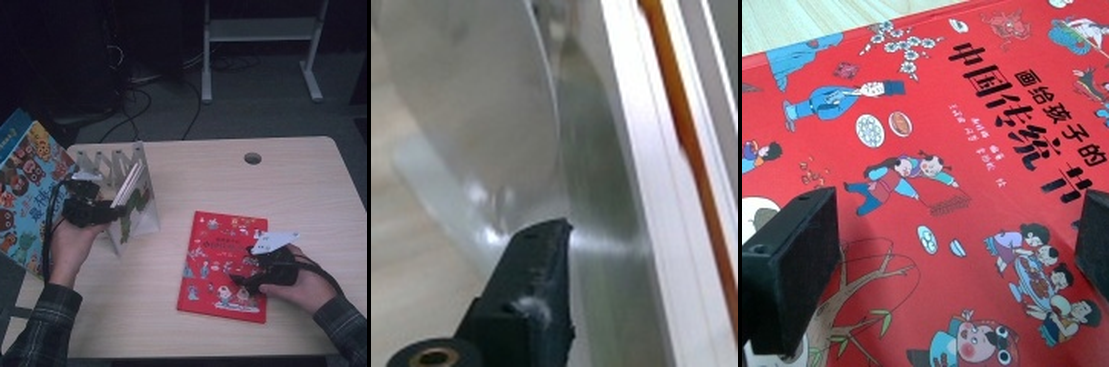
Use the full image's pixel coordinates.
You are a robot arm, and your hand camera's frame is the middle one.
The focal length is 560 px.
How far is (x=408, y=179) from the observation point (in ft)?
0.766

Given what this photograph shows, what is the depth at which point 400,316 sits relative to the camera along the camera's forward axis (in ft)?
0.676

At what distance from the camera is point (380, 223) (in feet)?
0.738

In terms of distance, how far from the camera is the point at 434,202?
0.229 metres

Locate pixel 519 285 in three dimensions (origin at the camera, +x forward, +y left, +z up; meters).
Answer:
(0.078, 0.005, -0.014)

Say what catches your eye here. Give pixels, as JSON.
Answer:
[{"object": "thin book", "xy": [685, 238]}]

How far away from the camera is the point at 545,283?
7.9 cm

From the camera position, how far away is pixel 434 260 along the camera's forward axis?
218mm

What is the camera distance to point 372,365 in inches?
7.75

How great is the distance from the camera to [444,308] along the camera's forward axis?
0.208 metres

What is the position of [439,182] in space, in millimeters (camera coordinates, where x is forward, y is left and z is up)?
(234, 45, 0)
